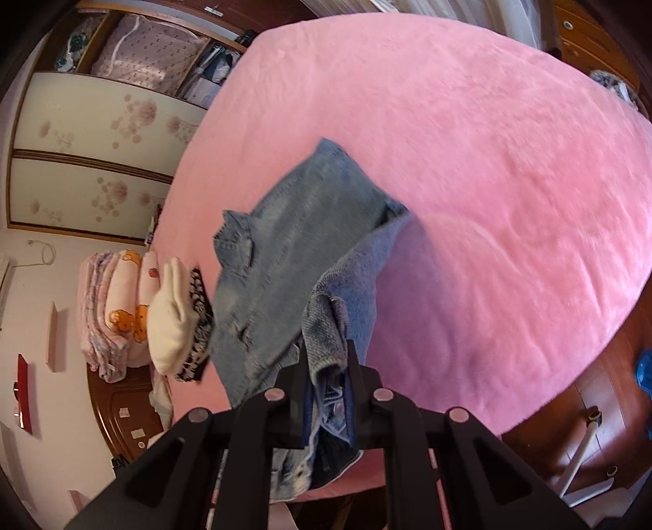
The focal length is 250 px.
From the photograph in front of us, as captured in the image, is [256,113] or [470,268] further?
[256,113]

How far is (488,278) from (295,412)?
0.246 metres

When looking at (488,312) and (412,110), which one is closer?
(488,312)

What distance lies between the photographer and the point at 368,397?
7.5 centimetres

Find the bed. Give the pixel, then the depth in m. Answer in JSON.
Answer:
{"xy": [489, 162], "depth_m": 0.226}

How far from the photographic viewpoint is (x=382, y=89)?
326 mm

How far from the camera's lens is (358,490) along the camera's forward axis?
29.6 centimetres

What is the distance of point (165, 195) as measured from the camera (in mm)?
1912

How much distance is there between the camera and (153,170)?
1.661 m

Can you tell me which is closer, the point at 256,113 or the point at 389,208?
the point at 389,208

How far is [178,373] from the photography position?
2.051ft

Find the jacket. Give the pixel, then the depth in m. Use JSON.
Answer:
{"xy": [285, 244], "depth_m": 0.434}

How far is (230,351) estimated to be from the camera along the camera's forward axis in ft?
1.764

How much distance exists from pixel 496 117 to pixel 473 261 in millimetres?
196

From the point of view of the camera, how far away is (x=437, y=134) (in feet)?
0.878

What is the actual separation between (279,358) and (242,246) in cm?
25.2

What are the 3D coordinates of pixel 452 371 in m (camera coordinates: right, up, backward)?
(0.141, -0.102, -0.244)

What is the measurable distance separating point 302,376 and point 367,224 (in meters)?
0.268

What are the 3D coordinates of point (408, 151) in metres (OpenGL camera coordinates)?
(0.111, 0.176, -0.297)
